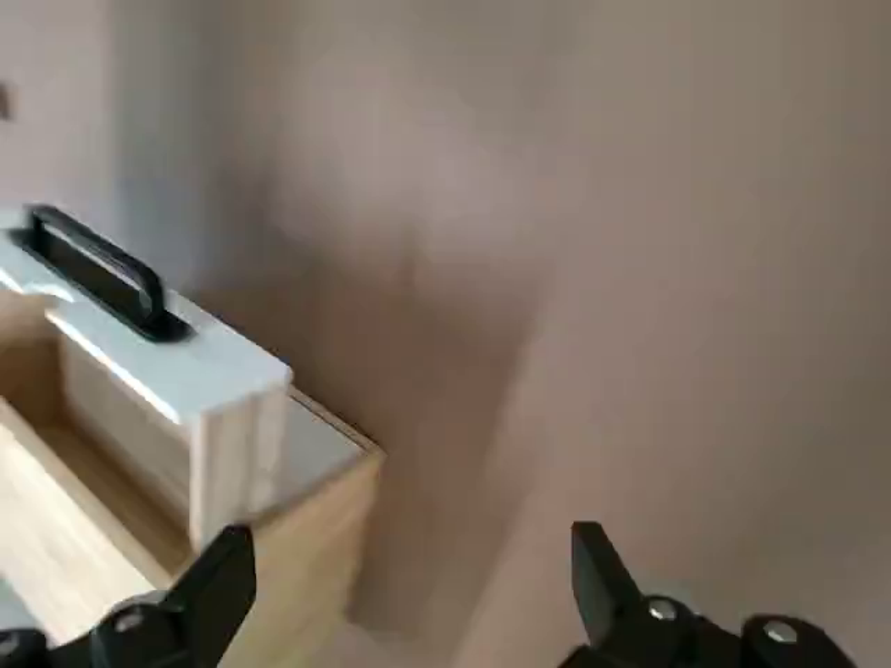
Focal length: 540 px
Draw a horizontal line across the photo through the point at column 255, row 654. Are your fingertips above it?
Yep.
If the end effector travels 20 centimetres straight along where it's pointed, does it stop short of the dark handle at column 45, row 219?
Yep.
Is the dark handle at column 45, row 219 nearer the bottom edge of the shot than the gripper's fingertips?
Nope.
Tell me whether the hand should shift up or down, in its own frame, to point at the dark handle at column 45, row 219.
Up.
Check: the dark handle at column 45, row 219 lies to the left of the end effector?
Yep.
